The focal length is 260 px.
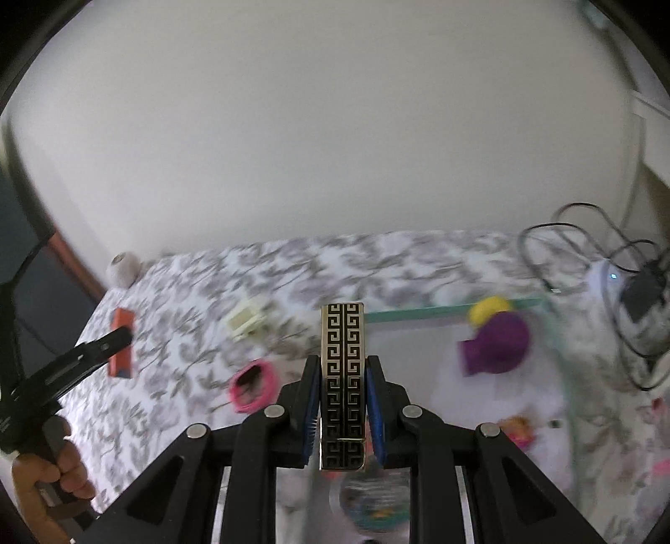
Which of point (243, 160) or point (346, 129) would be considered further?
point (243, 160)

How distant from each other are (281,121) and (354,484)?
0.44 meters

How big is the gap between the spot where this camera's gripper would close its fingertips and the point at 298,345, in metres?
0.17

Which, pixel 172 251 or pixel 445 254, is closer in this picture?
pixel 445 254

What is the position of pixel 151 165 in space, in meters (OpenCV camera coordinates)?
(-0.420, -0.289, 0.405)

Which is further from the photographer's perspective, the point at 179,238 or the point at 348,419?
the point at 179,238

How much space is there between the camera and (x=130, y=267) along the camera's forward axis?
0.53 meters

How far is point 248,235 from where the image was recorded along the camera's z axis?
0.50 m

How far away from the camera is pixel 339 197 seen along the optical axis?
0.39 m

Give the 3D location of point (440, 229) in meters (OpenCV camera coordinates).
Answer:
(0.149, -0.097, 0.354)

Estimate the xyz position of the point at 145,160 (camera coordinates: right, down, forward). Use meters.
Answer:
(-0.435, -0.303, 0.395)

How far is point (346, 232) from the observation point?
1.437ft

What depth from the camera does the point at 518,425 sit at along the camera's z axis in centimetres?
14.8

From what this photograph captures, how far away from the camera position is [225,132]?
33.7 centimetres

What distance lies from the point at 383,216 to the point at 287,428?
1.241 ft

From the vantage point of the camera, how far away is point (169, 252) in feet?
2.00

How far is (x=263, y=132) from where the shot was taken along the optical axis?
332mm

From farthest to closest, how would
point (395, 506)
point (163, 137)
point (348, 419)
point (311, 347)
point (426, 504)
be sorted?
1. point (163, 137)
2. point (311, 347)
3. point (395, 506)
4. point (348, 419)
5. point (426, 504)

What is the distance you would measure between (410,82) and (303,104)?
0.15 metres

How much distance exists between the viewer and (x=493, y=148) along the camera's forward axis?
0.883ft

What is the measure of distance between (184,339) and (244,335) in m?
0.14

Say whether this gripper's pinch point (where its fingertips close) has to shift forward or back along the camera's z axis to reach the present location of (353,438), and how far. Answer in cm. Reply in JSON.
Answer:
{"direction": "back", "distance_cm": 3.2}

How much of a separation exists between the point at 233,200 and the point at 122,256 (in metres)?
0.41

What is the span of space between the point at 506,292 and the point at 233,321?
13.17 inches

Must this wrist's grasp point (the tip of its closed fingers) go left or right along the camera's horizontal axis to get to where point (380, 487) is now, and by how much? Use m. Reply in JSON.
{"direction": "right", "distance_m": 0.027}

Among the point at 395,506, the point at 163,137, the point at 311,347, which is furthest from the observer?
the point at 163,137

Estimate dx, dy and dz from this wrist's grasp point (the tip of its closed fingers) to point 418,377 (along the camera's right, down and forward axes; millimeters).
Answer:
(73, 41, 97)
